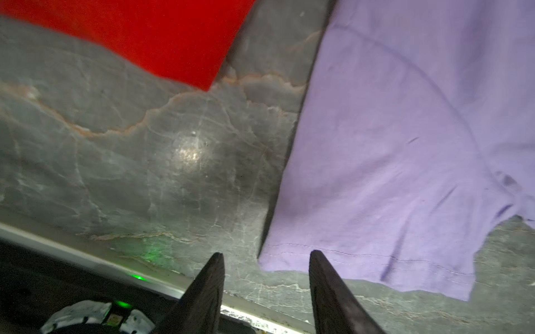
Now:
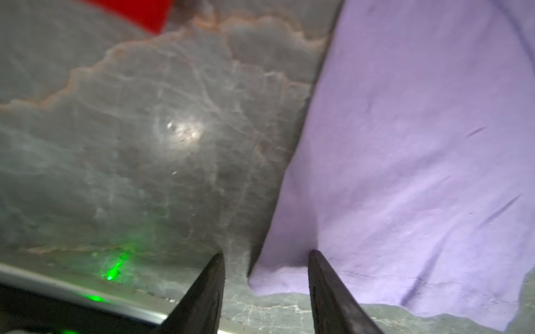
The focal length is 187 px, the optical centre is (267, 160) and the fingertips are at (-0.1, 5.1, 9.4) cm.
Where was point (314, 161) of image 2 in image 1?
[303, 164]
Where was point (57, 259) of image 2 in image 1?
[117, 245]
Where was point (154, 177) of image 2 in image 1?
[192, 179]
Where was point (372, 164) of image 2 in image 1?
[343, 165]
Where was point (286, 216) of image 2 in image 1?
[284, 206]
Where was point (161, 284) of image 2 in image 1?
[191, 266]
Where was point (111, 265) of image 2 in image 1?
[155, 249]
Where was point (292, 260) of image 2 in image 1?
[292, 242]
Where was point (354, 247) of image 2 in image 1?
[338, 230]
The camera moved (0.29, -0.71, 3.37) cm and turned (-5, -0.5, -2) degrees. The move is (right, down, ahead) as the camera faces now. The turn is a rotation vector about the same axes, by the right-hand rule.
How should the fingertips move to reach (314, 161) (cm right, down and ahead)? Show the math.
Same point in image 1: (303, 164)
Lens distortion: small
Corrected for the turn = (303, 164) rotated by (5, 0.5, 2) degrees = (305, 149)
Parallax in y = 149 − 161 = -12 px
Pixels from centre = 149 − 160 = -11 px
Depth = (focal length × move down − pixels from centre × move ahead) ÷ parallax = (187 × (-0.71) − (-11) × 3.37) ÷ (-12) = (-132.77 − (-37.07)) ÷ (-12) = -95.7 ÷ (-12) = 8.0 cm
Right of the camera = (x − centre x) × depth ÷ focal length = (314 − 267) × 8.0 ÷ 187 = 2.0 cm
Down from the camera = (y − centre y) × depth ÷ focal length = (161 − 160) × 8.0 ÷ 187 = 0.0 cm
From the fingertips = (right, down, depth) − fingertips = (2.0, 0.0, 8.0) − (-0.1, 5.1, 9.4) = (2.1, -5.1, -1.4) cm
Between the fingers? no
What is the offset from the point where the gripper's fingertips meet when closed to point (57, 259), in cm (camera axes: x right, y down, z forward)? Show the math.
Same point in image 1: (117, 245)
Lens distortion: small
Corrected for the turn = (117, 245) rotated by (5, 0.5, 2) degrees = (122, 221)
Parallax in x = 122 − 57 = 65 px
Pixels from centre = 122 − 267 = -145 px
Depth = (focal length × move right − pixels from centre × move ahead) ÷ parallax = (187 × 0.29 − (-145) × 3.37) ÷ 65 = (54.23 − (-488.65)) ÷ 65 = 542.88 ÷ 65 = 8.4 cm
Right of the camera ≈ -9.5 cm
Down from the camera ≈ 4.2 cm
From the fingertips = (right, down, depth) − fingertips = (-9.5, 4.2, 8.4) − (-0.1, 5.1, 9.4) = (-9.4, -0.9, -1.0) cm
Between the fingers? no
